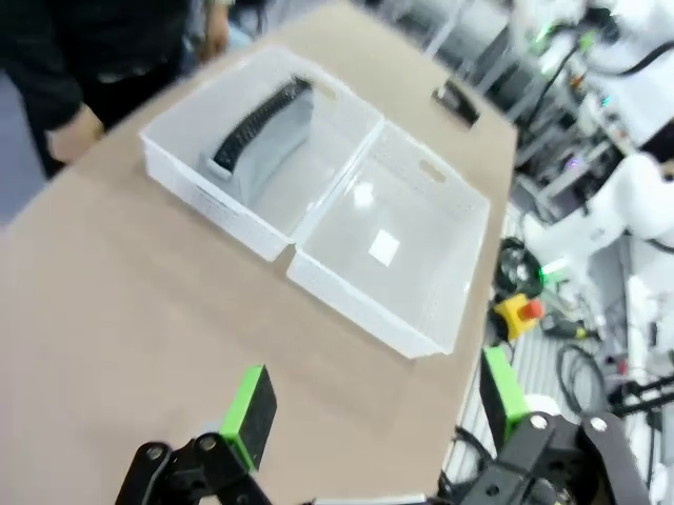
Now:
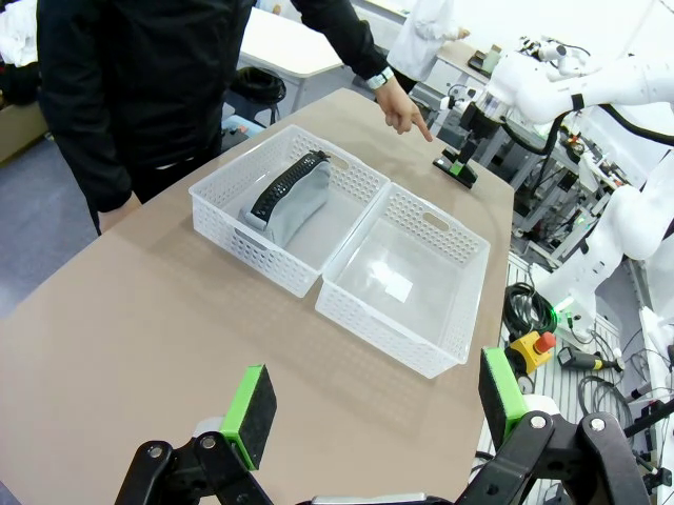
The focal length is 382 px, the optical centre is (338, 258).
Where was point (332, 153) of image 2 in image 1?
[318, 80]
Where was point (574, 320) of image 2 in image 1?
[562, 284]
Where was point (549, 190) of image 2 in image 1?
[544, 128]
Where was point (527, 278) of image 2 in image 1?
[517, 231]
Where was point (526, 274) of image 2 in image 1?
[517, 225]
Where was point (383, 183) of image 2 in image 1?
[376, 121]
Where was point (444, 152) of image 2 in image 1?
[447, 83]
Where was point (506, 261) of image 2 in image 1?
[502, 219]
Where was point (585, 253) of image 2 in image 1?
[584, 216]
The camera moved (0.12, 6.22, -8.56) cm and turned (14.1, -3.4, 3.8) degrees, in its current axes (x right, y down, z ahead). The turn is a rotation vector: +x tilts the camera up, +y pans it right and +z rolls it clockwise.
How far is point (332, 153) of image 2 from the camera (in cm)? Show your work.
Match in image 1: (318, 80)
Lens distortion: too large to triangulate
Estimated depth ≈ 68.5 cm
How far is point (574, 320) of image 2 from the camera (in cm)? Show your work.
Match in image 1: (562, 284)
Lens distortion: too large to triangulate
Estimated depth ≈ 85.7 cm
